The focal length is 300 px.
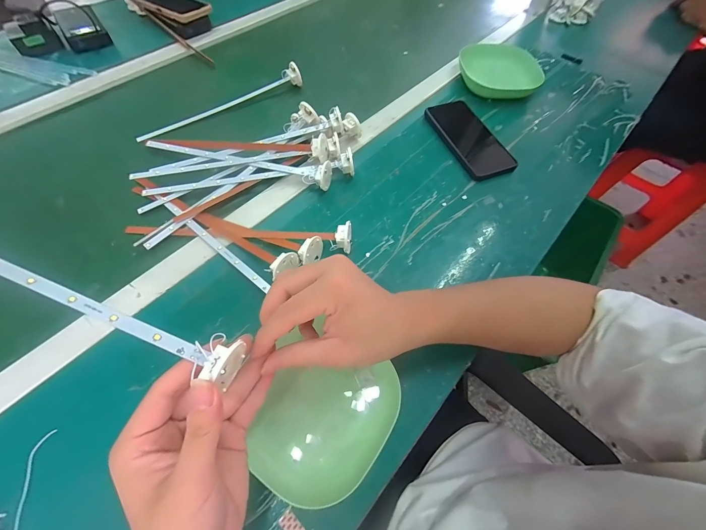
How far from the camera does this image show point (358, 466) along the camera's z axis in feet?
0.86

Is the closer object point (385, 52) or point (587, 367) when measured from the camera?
point (587, 367)

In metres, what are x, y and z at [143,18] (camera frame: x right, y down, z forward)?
(-0.478, -0.561, 0.684)

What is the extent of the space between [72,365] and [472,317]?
0.39m

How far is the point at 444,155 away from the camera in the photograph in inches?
18.49

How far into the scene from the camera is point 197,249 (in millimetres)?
370

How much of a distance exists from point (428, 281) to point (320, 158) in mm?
220

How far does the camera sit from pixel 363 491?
0.875 ft

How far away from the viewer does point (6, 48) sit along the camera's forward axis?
0.59 meters

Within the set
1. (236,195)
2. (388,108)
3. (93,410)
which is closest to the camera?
(93,410)

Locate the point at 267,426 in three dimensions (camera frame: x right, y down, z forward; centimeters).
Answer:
(-7.9, 14.8, 27.7)

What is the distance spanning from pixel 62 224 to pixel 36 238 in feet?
0.10

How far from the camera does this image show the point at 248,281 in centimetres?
33.9

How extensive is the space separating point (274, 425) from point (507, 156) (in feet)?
1.57

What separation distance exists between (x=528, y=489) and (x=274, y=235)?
384 mm

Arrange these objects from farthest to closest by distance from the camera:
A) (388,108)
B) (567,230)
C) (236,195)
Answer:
(567,230), (388,108), (236,195)

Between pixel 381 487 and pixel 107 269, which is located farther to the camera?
pixel 107 269

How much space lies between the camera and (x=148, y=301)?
338mm

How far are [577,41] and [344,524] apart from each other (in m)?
1.04

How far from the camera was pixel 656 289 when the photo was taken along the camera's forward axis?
121.9 cm

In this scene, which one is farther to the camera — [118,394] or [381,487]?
[118,394]

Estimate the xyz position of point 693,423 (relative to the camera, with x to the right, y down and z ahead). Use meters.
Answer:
(0.226, 0.105, 0.200)

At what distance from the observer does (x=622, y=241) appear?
3.909 feet
